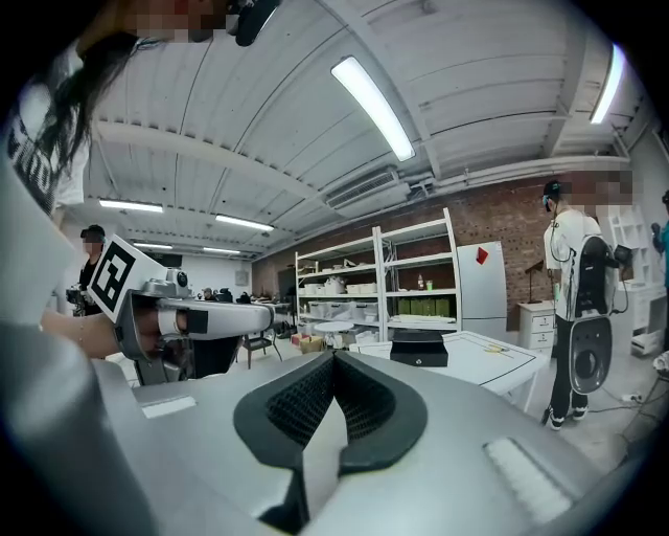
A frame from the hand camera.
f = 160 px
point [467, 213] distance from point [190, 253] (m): 7.91
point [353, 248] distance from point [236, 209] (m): 2.76
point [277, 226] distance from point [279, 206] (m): 1.08
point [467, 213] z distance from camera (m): 2.00
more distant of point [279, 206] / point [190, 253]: point [190, 253]
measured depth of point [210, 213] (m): 3.04
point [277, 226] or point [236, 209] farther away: point [277, 226]
